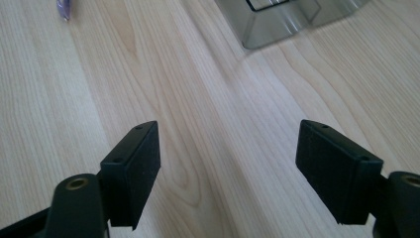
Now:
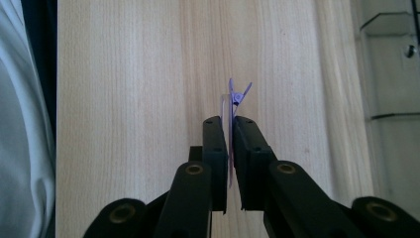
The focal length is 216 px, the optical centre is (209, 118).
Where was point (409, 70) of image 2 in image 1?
out of view
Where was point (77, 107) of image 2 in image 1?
out of view
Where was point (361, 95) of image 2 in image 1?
out of view
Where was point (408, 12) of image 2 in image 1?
out of view
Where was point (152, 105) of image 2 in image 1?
[39, 33]
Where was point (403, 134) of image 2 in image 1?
out of view
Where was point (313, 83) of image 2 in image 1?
out of view
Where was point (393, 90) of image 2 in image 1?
out of view
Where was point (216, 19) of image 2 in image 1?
out of view
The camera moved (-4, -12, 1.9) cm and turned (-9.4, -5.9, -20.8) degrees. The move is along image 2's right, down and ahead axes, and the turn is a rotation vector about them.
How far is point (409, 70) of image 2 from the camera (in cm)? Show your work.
Same point in image 1: out of view, so can't triangulate
Depth ≈ 14.8 cm
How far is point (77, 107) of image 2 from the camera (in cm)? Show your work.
Same point in image 1: out of view, so can't triangulate
Depth ≈ 13.7 cm
